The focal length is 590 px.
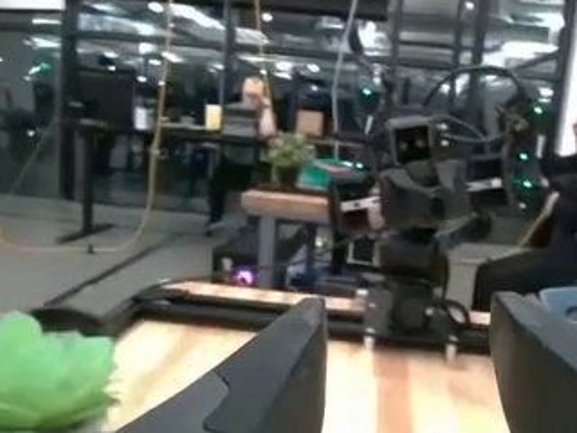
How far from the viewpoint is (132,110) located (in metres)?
4.511

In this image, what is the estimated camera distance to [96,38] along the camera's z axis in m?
4.761

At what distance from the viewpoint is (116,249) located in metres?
4.544

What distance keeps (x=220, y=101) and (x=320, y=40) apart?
900 mm

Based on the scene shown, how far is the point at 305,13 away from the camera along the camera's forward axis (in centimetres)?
439.7

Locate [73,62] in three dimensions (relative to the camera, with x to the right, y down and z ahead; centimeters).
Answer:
(-169.7, -122.8, 484.3)

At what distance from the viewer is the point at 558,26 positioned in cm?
416.1

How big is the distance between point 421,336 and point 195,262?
3.613m

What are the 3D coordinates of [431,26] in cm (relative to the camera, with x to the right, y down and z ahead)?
(105.4, -139.3, 418.0)

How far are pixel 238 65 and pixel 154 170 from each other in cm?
108.8

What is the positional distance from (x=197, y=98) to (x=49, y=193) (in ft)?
5.104

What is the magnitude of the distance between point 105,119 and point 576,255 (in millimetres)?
3575

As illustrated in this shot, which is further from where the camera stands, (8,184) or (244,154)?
(8,184)

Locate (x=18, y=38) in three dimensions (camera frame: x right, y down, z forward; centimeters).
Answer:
(-215.2, -143.2, 493.8)

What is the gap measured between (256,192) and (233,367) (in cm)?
210.1

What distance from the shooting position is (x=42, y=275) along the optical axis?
393.4 cm

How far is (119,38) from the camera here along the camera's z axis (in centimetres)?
472.2

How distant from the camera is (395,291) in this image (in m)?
0.784

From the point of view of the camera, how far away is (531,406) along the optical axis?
83 millimetres

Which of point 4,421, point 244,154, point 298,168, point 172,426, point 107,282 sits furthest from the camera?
point 244,154

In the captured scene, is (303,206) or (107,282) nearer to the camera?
(303,206)

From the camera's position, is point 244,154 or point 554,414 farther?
point 244,154

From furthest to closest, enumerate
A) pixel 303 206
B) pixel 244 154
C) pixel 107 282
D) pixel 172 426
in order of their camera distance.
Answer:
pixel 244 154
pixel 107 282
pixel 303 206
pixel 172 426
